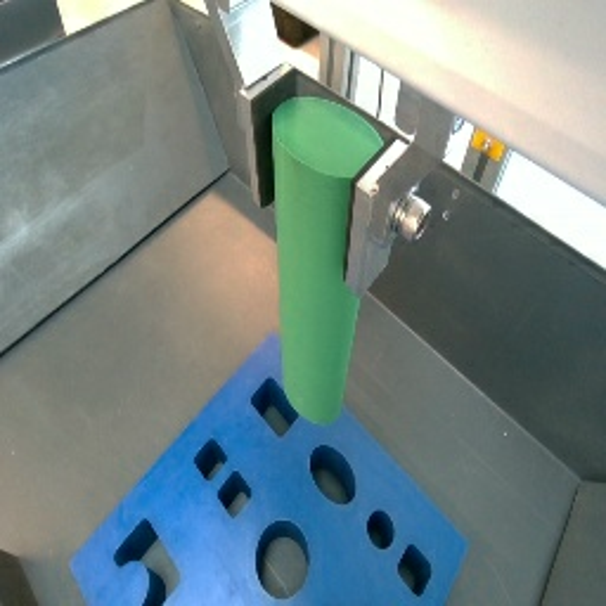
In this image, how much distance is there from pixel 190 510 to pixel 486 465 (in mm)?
293

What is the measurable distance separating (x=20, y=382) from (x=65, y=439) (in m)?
0.085

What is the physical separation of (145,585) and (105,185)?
377 millimetres

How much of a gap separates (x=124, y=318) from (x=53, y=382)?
9.1cm

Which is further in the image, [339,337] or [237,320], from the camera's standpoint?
[237,320]

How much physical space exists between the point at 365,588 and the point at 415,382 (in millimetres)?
187

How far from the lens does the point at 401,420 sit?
0.398 m

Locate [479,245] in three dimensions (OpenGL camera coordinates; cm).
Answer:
(17.1, 4.1, -34.3)

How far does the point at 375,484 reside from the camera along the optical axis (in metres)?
0.319

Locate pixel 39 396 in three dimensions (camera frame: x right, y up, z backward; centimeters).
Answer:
(-28.6, -7.8, -40.6)

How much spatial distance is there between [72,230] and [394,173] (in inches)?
18.93

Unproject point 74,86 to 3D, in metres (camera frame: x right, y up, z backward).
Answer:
(-0.284, 0.208, -0.468)

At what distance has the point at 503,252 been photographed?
33.0 centimetres

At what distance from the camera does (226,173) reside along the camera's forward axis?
58.3cm

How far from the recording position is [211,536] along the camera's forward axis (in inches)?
11.73

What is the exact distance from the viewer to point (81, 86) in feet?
1.552

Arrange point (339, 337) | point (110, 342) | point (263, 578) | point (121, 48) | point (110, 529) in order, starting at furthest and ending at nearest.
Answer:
point (121, 48) > point (110, 342) > point (263, 578) > point (110, 529) > point (339, 337)

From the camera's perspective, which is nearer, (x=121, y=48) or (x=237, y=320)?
(x=237, y=320)

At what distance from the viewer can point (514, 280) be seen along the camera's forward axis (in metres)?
0.334

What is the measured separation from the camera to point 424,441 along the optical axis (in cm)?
38.8

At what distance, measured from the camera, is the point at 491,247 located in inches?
13.24

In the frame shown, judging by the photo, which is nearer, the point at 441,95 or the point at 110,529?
the point at 441,95

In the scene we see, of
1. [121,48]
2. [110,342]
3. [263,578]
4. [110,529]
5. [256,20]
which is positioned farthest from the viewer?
[121,48]
